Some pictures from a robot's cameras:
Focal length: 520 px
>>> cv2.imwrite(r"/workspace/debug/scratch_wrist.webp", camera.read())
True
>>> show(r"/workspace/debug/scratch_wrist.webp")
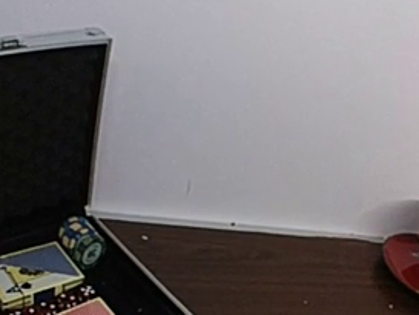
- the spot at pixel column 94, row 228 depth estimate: 0.55 meters
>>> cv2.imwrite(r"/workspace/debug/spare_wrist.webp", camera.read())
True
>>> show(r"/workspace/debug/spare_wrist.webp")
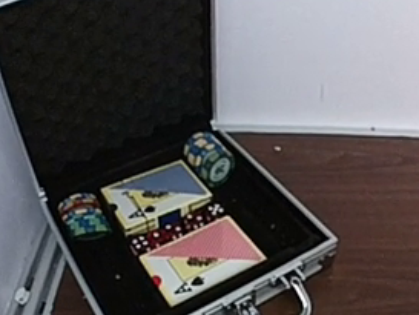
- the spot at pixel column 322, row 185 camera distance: 0.53 meters
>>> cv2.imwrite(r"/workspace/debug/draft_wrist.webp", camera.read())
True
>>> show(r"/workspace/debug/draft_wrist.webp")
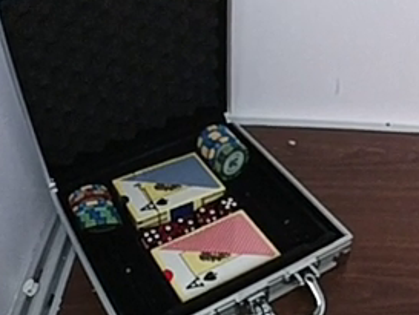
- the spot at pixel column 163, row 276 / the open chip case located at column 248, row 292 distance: 0.07 meters
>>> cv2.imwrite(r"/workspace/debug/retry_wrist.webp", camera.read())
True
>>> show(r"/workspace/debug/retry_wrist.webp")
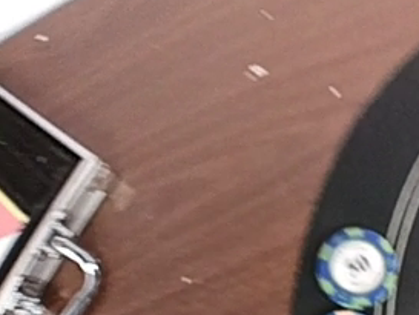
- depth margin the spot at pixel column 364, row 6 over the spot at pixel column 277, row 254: 0.05 meters
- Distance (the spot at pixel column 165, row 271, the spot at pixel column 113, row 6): 0.24 meters
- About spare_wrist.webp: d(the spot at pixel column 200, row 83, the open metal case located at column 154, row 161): 0.09 meters
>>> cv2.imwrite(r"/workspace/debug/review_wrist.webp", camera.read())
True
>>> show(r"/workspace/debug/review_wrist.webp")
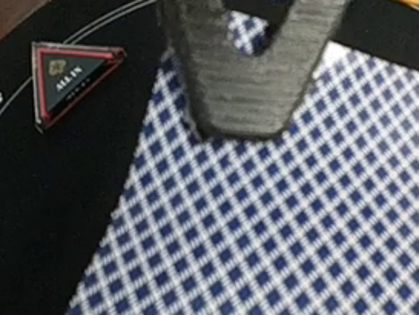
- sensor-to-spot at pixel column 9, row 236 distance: 0.28 meters
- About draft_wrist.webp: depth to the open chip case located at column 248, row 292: 0.38 meters
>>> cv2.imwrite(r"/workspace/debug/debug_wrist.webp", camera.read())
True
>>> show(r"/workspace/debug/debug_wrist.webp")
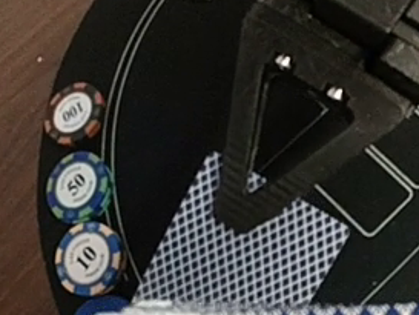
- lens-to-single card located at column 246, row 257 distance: 0.19 meters
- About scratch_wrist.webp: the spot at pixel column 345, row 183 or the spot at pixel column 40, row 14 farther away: the spot at pixel column 345, row 183
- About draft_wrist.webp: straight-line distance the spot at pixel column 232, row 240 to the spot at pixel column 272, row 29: 0.26 meters
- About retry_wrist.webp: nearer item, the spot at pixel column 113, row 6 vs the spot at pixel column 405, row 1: the spot at pixel column 405, row 1
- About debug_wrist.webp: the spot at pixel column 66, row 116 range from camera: 0.31 meters
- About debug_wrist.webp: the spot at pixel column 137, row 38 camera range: 0.33 meters
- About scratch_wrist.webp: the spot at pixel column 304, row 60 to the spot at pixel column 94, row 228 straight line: 0.31 meters
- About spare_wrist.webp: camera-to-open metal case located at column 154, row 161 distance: 0.53 meters
